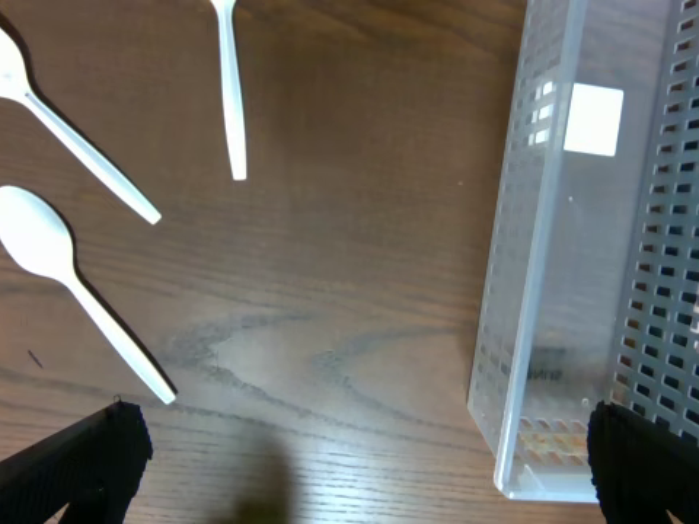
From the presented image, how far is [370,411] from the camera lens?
331mm

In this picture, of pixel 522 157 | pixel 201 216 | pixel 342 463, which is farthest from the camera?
pixel 342 463

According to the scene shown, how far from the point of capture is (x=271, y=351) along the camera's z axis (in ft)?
1.047

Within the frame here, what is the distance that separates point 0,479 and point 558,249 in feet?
1.085

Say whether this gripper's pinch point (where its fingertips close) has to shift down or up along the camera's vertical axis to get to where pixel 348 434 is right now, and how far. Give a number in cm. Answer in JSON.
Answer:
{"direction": "down", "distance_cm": 8.7}

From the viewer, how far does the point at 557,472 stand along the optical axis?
26.0 centimetres

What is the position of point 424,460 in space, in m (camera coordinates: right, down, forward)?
(0.054, 0.144, 0.339)

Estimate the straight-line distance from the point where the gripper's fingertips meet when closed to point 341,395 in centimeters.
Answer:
24.0

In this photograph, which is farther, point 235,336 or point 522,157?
point 235,336

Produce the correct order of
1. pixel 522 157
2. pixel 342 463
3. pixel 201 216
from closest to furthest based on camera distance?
pixel 522 157 < pixel 201 216 < pixel 342 463

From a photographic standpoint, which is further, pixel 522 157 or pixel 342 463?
pixel 342 463

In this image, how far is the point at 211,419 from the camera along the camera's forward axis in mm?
320

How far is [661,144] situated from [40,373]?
0.438m

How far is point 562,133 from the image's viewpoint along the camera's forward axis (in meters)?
0.233

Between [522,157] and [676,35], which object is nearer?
[522,157]

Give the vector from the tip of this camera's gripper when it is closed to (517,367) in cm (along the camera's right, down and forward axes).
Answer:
(8.5, 2.1, 14.7)

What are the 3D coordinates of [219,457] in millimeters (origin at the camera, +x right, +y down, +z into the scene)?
(-89, 134, 324)

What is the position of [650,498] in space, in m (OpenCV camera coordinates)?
(0.050, 0.039, 0.077)

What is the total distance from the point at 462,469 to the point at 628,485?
0.287 meters

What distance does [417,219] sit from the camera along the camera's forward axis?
318 mm

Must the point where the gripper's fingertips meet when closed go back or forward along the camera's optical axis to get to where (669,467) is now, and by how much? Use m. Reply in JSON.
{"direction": "back", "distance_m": 0.026}

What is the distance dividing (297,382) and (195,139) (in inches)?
6.78

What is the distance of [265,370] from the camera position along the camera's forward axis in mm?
320

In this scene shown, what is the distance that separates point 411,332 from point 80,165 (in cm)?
23.7

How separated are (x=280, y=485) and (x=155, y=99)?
26.9 cm

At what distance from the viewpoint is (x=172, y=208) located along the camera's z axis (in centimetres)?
30.2

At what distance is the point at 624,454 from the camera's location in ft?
0.268
